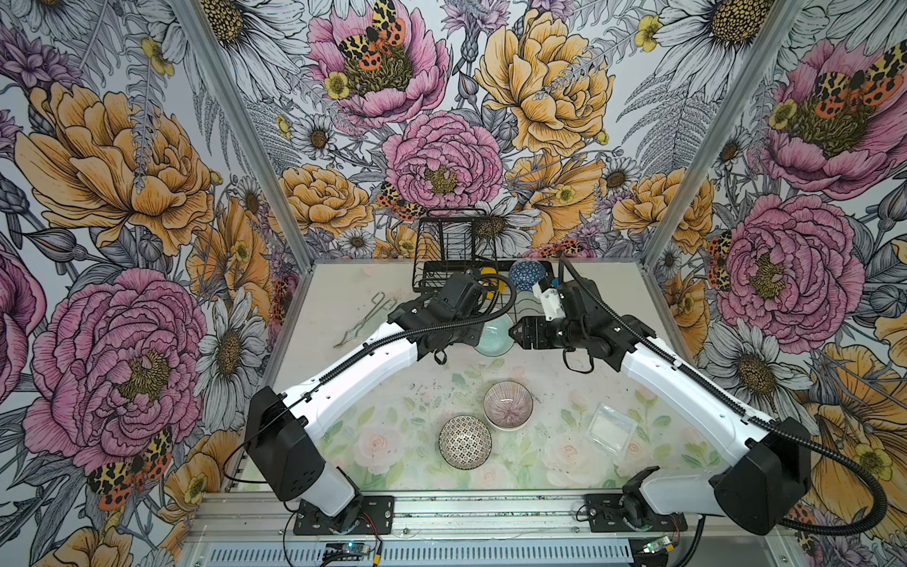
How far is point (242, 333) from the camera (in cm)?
91.9
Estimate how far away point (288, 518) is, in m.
0.729
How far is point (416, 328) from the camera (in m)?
0.530
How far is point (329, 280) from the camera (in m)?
1.212
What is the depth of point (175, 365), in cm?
70.4
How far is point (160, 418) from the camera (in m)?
0.671
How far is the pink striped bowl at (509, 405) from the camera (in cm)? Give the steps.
Opposite edges: (488, 416), (530, 394)
Real size ≈ 11.4 cm
Size in the image = sqrt((530 - 488)^2 + (416 - 394)^2) = 47 px
Focal length ≈ 360 px
Distance = focal length * real size / size in the image = 360 * 11.4 / 47 = 87.3 cm
